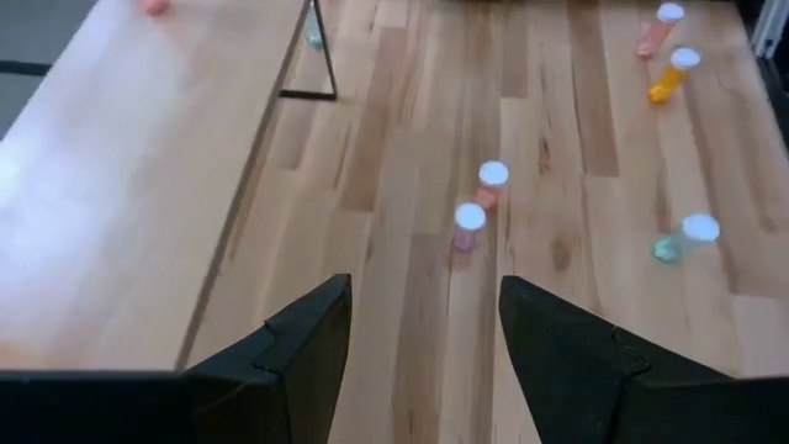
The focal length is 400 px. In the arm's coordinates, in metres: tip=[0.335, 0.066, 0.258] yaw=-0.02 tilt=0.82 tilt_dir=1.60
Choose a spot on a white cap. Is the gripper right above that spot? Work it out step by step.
White cap: pixel (699, 223)
Going straight down, the gripper lands at: (426, 388)
Gap right in the picture ≈ 0.241 m
Gap up in the picture ≈ 0.126 m
Picture right, in the arm's axes = (cos(yaw), sin(yaw)) = (cos(-0.02), sin(-0.02)) = (1.000, -0.020)
Picture up, in the arm's axes = (-sin(yaw), cos(yaw)) = (0.020, 1.000)
Move = gap right × picture right + gap up × picture up = 0.241 × (1.000, -0.020) + 0.126 × (0.020, 1.000) = (0.244, 0.121) m
New position = tip + move = (0.335, 0.066) + (0.244, 0.121) = (0.579, 0.187) m
Length of the move = √(0.244² + 0.121²) = 0.272 m
Lined up (within 0.02 m)? 0.272 ≥ 0.02, so no
